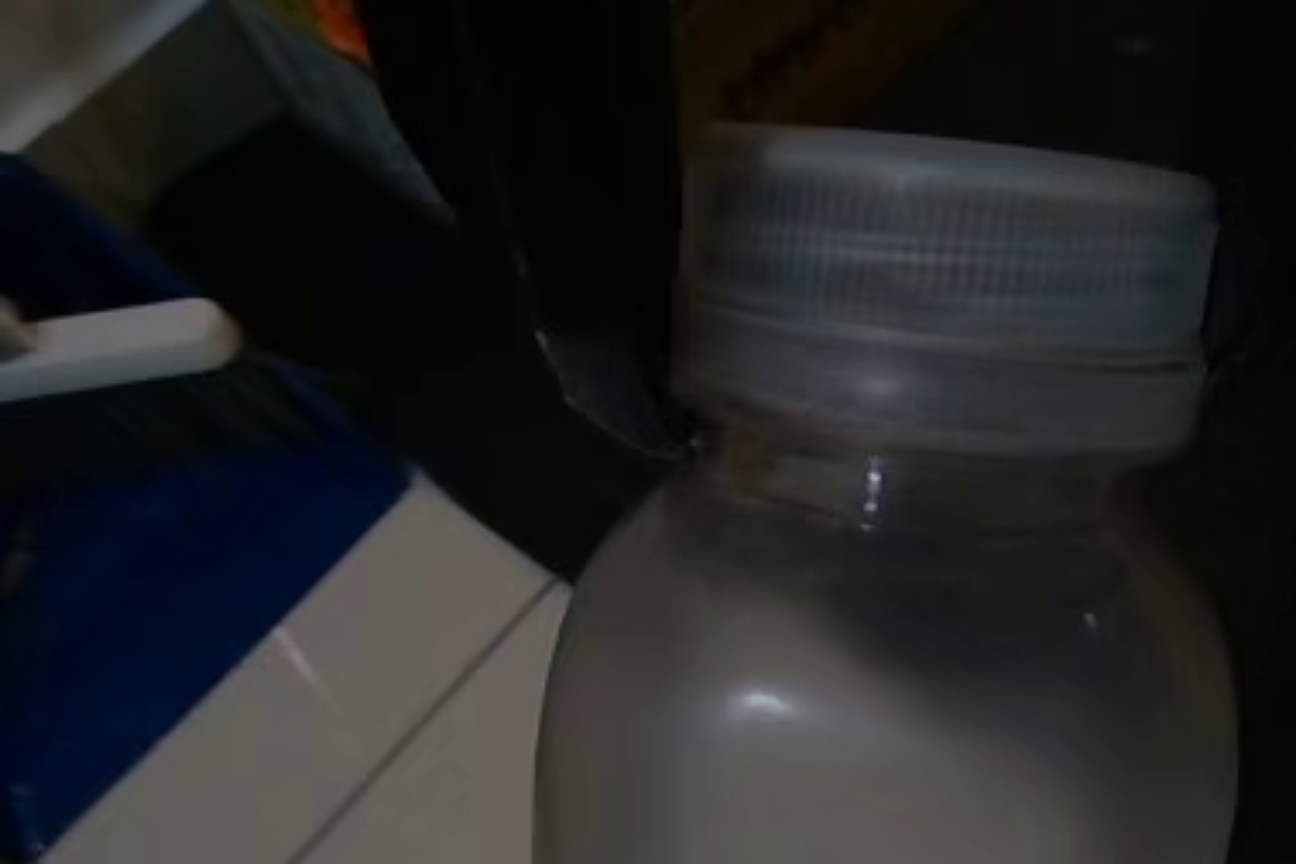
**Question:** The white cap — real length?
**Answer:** approx. 3.2 centimeters

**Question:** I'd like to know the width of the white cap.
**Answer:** approx. 1.8 centimeters

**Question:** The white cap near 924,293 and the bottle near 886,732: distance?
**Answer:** approx. 3.0 centimeters

